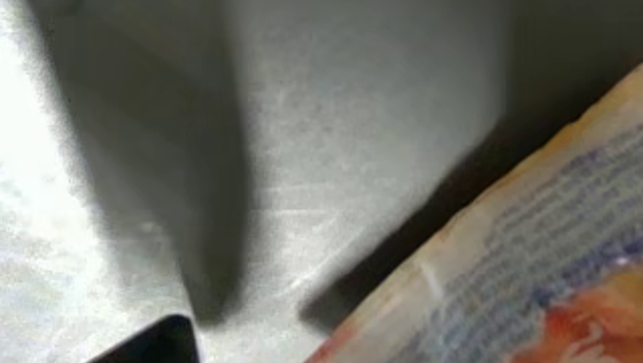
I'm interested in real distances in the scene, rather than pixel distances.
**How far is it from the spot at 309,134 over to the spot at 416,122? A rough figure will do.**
14 millimeters.

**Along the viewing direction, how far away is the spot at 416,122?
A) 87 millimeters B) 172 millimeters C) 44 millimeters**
A) 87 millimeters

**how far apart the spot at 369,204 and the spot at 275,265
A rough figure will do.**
18 millimeters.

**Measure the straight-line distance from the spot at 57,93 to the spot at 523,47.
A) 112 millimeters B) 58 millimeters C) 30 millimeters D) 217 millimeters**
B) 58 millimeters

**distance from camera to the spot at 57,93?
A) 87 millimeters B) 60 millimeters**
A) 87 millimeters

